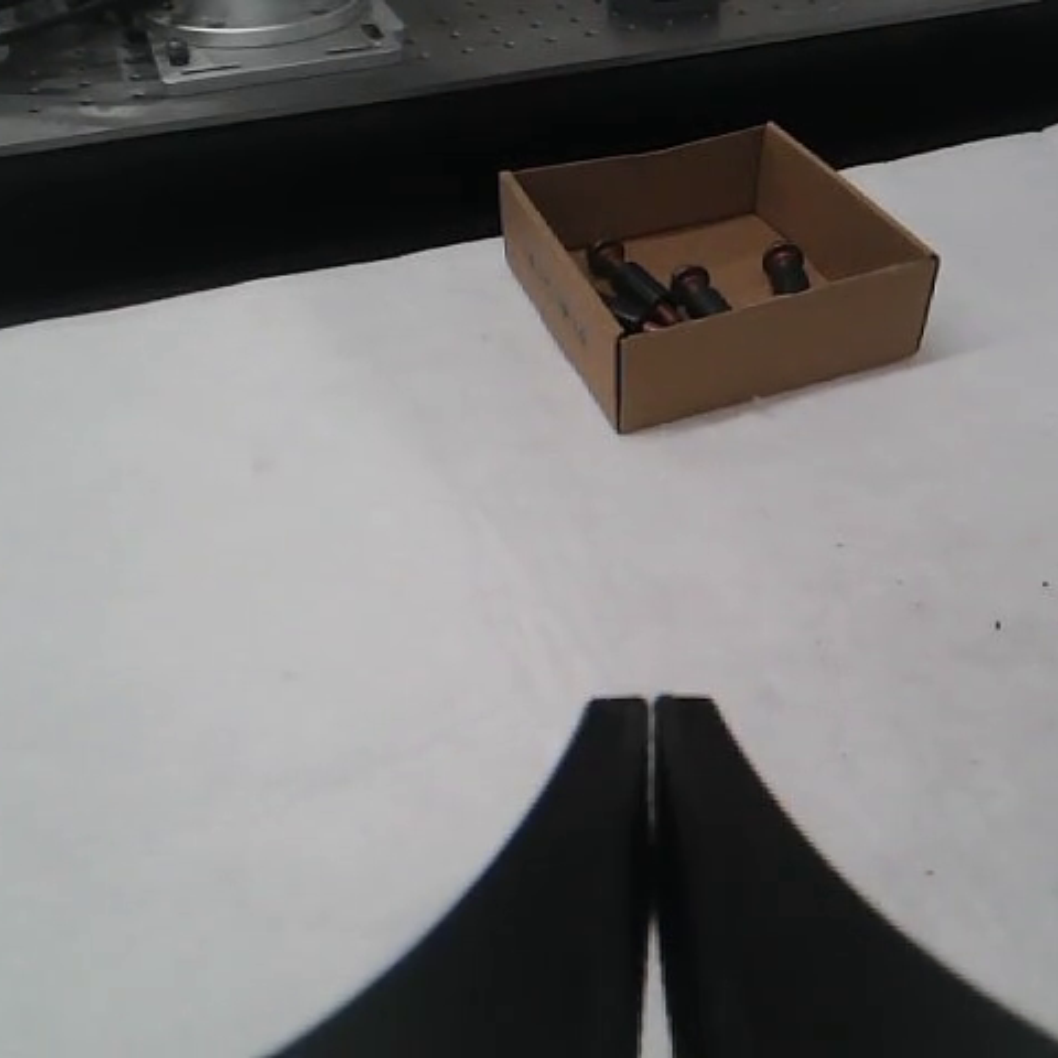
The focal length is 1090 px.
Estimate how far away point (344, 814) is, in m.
0.320
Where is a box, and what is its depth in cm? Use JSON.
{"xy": [770, 355], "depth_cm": 45.7}
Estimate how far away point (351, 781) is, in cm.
32.8
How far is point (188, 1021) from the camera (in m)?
0.276
